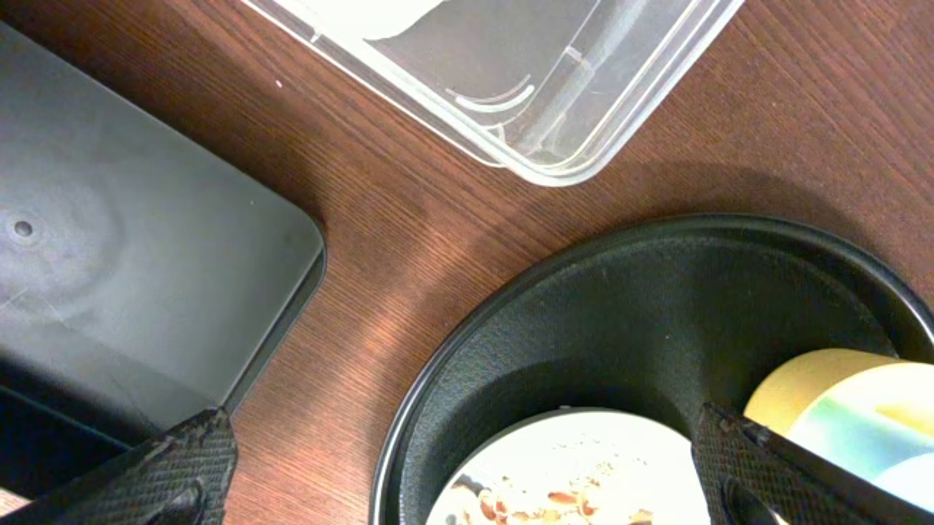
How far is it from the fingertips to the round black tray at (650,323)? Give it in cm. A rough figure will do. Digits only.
21
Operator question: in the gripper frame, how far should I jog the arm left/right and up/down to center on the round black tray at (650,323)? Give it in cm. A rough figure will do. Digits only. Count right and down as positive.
[10, 8]
